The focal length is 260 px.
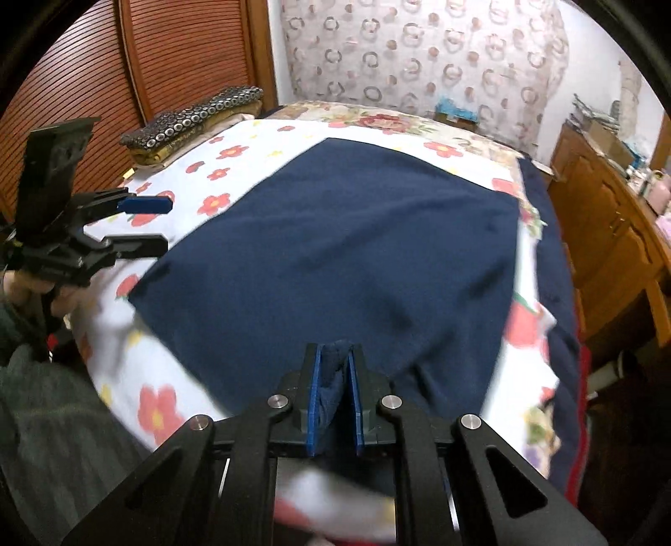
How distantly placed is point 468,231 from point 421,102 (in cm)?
196.6

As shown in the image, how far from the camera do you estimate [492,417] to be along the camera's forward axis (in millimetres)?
127

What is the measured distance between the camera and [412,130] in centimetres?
102.0

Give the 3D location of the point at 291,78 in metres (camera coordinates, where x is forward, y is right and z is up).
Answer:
(1.737, -0.365, 1.833)

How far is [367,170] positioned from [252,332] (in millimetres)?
222

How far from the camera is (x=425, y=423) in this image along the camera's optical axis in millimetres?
62

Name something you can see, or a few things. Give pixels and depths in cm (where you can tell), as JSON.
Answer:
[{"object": "wooden slatted door", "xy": [141, 53]}, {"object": "patterned curtain", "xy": [419, 55]}, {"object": "patterned pillow", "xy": [193, 113], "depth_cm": 36.4}]

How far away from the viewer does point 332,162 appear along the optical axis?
0.295 metres

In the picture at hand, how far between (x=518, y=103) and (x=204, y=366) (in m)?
2.175

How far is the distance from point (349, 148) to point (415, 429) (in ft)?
1.107

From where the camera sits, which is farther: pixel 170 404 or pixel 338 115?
pixel 338 115

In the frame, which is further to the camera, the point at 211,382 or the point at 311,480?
the point at 211,382

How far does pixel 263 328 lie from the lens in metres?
0.156

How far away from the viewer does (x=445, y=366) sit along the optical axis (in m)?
0.137

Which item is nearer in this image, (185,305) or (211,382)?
(211,382)

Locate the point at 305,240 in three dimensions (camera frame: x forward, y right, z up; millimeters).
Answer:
(202, -22, 36)

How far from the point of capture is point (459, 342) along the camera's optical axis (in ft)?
0.479

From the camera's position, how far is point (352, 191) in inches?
9.90
